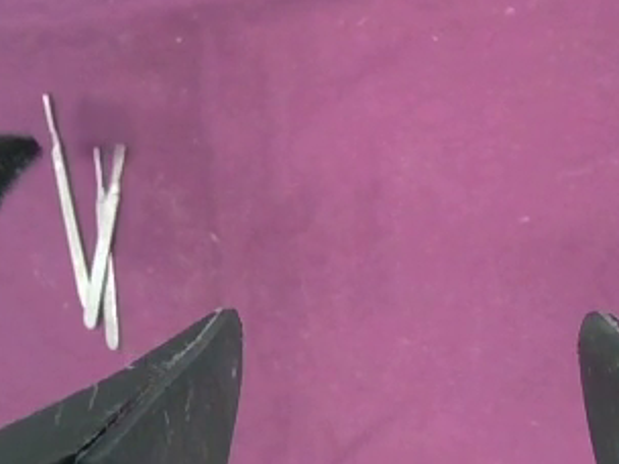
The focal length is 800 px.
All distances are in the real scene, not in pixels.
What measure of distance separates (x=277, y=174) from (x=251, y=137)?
0.079 feet

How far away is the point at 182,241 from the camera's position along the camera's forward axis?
46.0 centimetres

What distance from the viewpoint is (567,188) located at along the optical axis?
315mm

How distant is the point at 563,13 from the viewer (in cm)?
30.3

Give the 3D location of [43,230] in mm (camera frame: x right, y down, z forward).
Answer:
(-168, -1, 536)

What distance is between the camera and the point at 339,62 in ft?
1.221

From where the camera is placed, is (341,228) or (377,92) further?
(341,228)

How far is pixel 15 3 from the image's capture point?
1.672ft

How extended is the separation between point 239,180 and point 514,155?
15.5 centimetres

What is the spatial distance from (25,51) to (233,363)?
0.422 meters

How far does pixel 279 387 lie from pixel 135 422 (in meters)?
0.343

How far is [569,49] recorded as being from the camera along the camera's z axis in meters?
0.304

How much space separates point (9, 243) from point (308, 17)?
0.958 feet

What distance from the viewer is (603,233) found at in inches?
12.17

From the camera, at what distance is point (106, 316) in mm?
514

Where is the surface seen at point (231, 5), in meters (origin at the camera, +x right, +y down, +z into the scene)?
(-0.038, -0.113, 0.405)

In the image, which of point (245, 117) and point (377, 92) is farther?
point (245, 117)

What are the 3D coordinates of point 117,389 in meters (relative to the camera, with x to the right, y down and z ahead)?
(-0.024, 0.020, 0.107)

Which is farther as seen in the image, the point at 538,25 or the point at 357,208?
the point at 357,208

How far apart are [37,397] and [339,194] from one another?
0.305 m

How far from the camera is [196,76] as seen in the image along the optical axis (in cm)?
42.9

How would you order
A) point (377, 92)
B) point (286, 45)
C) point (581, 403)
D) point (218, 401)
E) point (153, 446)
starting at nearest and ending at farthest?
point (153, 446), point (218, 401), point (581, 403), point (377, 92), point (286, 45)

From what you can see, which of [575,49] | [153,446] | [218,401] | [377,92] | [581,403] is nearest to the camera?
[153,446]
